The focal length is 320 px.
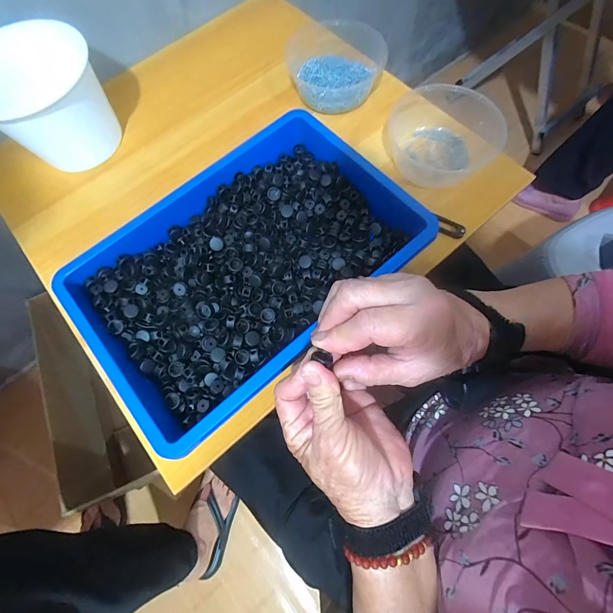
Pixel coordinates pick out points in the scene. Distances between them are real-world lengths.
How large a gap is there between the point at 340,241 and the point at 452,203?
17.5 cm

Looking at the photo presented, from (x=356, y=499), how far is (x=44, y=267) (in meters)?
0.48

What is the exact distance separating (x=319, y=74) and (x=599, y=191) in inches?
38.15

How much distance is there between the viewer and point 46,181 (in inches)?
19.65

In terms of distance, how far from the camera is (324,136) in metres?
0.40

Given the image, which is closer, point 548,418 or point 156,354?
point 548,418

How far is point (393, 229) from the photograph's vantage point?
15.68 inches

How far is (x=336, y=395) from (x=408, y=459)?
0.08 m

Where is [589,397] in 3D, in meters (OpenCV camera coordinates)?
(0.230, 0.074, 0.261)

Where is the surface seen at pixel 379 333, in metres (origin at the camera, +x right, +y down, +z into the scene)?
(0.048, 0.018, 0.211)

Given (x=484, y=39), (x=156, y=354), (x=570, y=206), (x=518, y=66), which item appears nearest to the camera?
(x=156, y=354)

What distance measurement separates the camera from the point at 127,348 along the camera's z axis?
0.35 m

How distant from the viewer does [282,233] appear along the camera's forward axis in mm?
402

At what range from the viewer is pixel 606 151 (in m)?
0.73

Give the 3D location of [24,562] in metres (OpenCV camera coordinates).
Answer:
(-0.308, 0.279, 0.349)

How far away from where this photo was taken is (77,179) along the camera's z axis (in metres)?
0.50

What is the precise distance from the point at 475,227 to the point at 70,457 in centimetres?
85.8

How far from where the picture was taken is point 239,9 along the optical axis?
0.55m

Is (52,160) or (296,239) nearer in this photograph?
(296,239)

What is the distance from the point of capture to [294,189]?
0.42 metres

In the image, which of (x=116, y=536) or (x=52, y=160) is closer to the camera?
(x=52, y=160)

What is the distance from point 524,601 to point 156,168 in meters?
0.60

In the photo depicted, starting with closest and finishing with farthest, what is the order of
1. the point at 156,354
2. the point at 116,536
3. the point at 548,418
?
1. the point at 548,418
2. the point at 156,354
3. the point at 116,536
